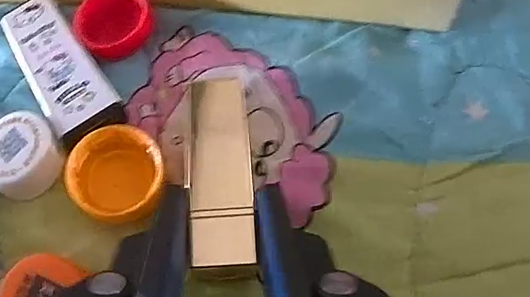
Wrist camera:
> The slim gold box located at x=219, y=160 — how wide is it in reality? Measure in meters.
0.018 m
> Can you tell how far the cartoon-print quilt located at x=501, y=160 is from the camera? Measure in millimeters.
133 mm
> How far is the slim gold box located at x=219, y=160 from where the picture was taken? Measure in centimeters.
12.5 cm
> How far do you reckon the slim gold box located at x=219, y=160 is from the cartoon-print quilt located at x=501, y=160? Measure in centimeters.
9.9 cm
